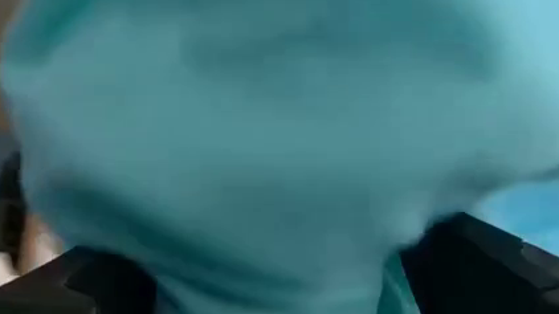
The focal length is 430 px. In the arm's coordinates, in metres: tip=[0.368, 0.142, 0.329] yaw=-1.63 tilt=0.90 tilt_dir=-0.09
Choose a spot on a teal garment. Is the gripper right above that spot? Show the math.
Teal garment: pixel (269, 278)
Where the gripper would land: (287, 208)
Offset right in the picture ≈ -0.008 m
Offset up in the picture ≈ -0.023 m
Picture right, in the arm's axes = (cos(yaw), sin(yaw)) = (cos(-1.63), sin(-1.63)) = (-0.059, -0.998)
Picture up, in the arm's axes = (-sin(yaw), cos(yaw)) = (0.998, -0.059)
Move = offset right · picture right + offset up · picture up = -0.008 · (-0.059, -0.998) + (-0.023) · (0.998, -0.059) = (-0.022, 0.009) m
Goal = tip + move = (0.368, 0.142) + (-0.022, 0.009) = (0.346, 0.151) m
Length of the move = √((-0.022)² + 0.009²) = 0.024 m
Lined up (within 0.02 m)? 0.024 ≥ 0.02, so no
